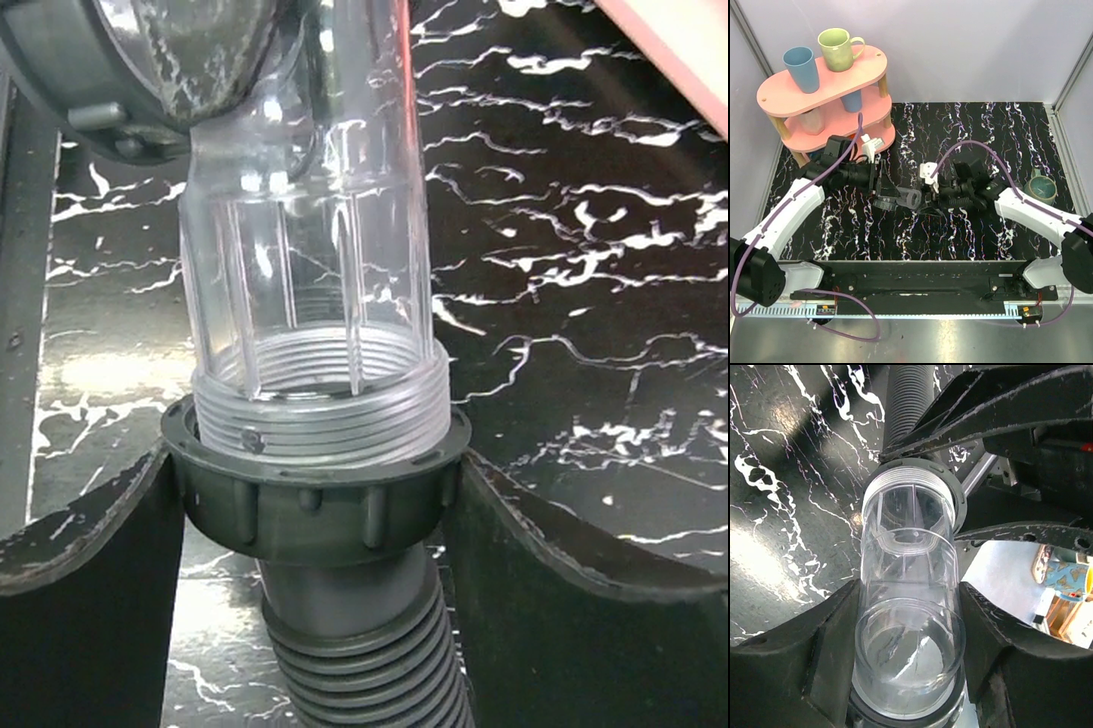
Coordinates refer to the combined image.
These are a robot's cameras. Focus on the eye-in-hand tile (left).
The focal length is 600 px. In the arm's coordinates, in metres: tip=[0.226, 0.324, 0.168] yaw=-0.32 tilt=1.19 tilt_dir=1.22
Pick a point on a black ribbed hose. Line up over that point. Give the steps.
Black ribbed hose: at (360, 667)
Where the gripper would land: (320, 447)
Error right in the picture ≈ 0.008 m
Error up in the picture ≈ -0.049 m
Picture right, in the arm's axes = (cos(yaw), sin(yaw)) = (cos(-0.32), sin(-0.32)) = (0.949, -0.315)
Picture up, in the arm's axes = (-sin(yaw), cos(yaw)) = (0.315, 0.949)
Move = error right × picture right + error up × picture up = 0.008 × (0.949, -0.315) + (-0.049) × (0.315, 0.949) = (-0.008, -0.049) m
Goal = tip + move = (0.226, 0.324) + (-0.008, -0.049) = (0.218, 0.275) m
Distance to move = √((-0.008)² + (-0.049)²) = 0.050 m
Lined up to begin with (within 0.02 m)? 0.050 ≥ 0.02, so no
